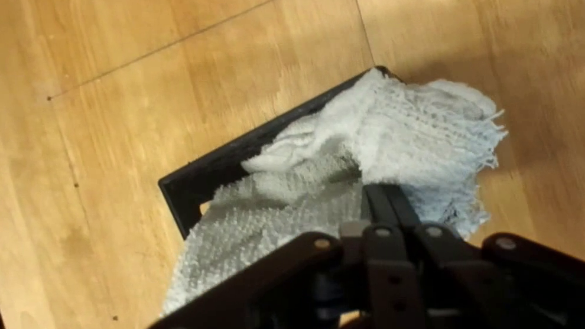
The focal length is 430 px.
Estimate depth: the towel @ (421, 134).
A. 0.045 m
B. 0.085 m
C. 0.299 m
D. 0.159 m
D

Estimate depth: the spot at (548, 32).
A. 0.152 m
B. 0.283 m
B

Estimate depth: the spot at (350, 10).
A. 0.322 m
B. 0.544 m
A

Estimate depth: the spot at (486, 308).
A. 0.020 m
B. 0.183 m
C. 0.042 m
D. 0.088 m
D

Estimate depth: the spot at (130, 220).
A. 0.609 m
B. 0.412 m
B

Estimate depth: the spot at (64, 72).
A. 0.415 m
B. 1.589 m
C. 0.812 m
A

